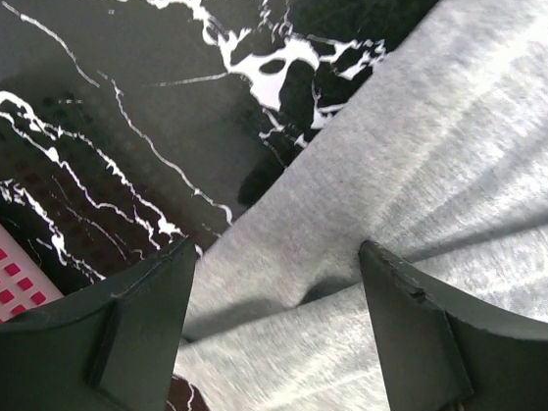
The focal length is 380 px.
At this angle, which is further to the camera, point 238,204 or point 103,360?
point 238,204

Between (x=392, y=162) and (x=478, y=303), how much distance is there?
0.060 meters

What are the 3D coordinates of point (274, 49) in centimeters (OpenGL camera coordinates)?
(0.0, 5.4, -13.2)

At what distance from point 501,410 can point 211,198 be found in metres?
0.131

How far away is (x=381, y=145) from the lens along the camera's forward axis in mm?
131

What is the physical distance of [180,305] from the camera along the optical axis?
133 millimetres

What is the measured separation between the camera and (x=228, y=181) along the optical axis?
162 mm

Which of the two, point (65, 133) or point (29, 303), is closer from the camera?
point (65, 133)

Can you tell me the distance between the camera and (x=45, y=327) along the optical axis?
6.3 centimetres

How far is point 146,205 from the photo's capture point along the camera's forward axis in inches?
7.25

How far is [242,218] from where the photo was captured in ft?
0.531

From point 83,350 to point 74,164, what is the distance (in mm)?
146

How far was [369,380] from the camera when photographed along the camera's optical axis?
180 mm

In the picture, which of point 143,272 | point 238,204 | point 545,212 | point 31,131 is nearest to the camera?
point 143,272

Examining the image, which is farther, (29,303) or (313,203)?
(29,303)

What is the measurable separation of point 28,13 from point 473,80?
17.7 centimetres

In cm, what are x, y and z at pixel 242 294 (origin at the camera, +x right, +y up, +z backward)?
(-1.4, -4.1, -17.8)

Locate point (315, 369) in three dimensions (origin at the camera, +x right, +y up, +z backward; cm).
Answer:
(2.0, -7.9, -18.4)

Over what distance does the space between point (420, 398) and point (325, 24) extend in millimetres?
111

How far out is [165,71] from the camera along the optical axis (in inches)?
5.91

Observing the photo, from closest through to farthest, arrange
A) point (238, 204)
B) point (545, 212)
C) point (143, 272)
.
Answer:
1. point (143, 272)
2. point (545, 212)
3. point (238, 204)

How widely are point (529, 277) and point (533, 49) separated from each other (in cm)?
7.9

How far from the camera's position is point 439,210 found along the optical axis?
0.134m
